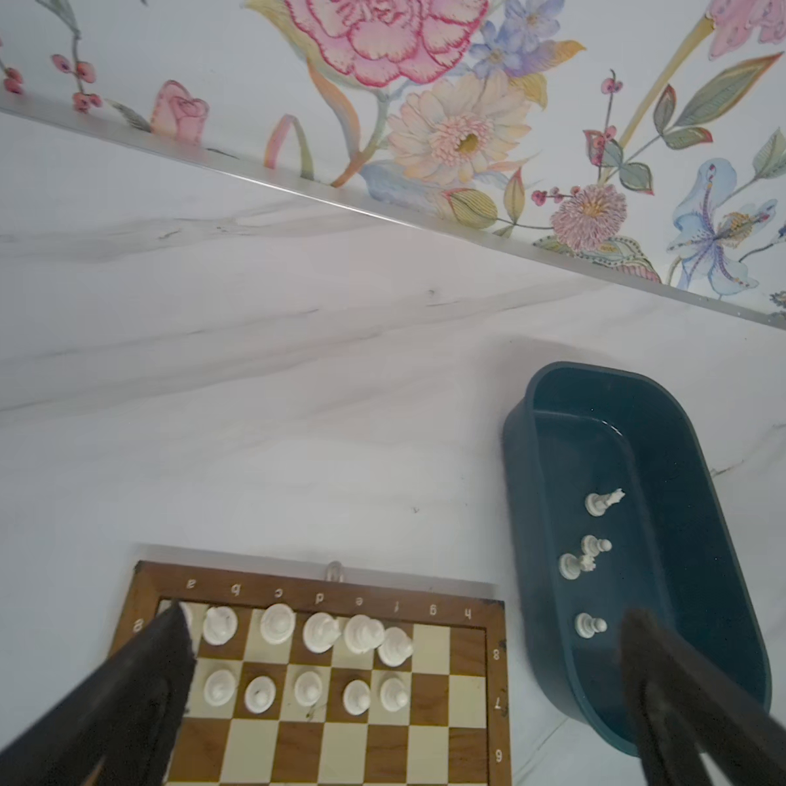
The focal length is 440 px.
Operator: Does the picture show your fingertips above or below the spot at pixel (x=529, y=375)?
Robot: below
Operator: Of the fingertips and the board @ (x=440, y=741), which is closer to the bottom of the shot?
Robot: the board @ (x=440, y=741)
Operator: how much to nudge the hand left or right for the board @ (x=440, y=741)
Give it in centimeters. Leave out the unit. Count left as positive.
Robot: -2.2
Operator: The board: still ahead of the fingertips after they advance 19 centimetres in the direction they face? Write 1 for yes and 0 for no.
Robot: 0
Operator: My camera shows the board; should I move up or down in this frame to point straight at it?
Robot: down
